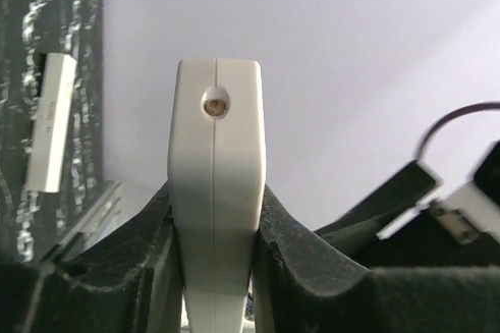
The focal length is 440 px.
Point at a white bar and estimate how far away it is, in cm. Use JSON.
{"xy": [59, 72], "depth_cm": 48.0}
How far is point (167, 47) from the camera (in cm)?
75.7
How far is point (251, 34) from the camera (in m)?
0.739
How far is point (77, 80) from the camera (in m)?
0.588
